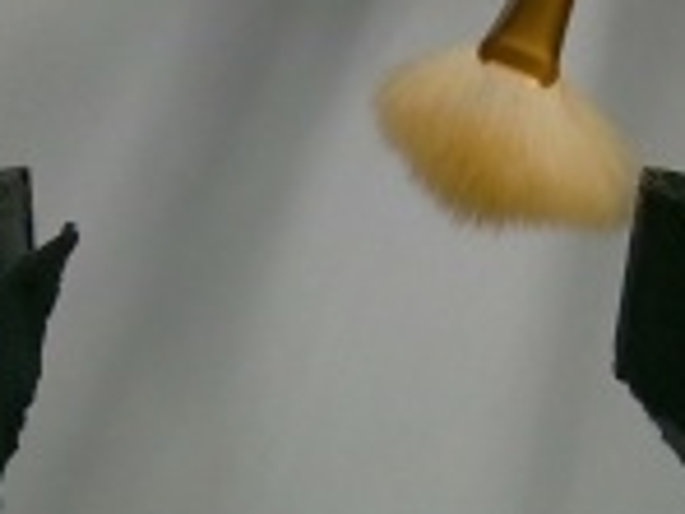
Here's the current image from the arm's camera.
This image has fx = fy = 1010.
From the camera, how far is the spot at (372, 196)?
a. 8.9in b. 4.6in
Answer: a. 8.9in
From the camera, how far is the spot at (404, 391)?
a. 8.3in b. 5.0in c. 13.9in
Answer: a. 8.3in
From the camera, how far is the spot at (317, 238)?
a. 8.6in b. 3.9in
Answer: a. 8.6in
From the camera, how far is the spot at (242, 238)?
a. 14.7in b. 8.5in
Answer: b. 8.5in
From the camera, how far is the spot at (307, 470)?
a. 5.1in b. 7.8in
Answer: b. 7.8in
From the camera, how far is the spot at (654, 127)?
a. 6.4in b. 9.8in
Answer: b. 9.8in
